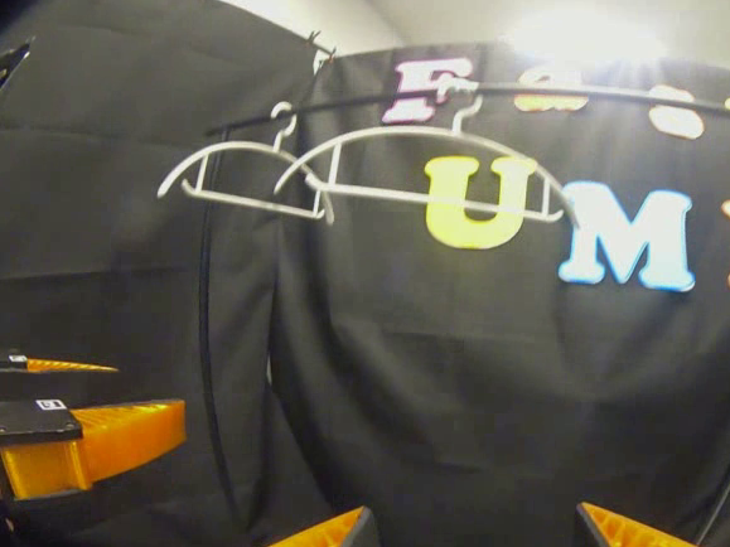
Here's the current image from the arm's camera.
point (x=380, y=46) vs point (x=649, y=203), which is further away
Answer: Point (x=380, y=46).
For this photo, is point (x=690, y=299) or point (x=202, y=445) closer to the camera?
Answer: Point (x=690, y=299).
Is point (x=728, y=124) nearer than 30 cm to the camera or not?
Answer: No.
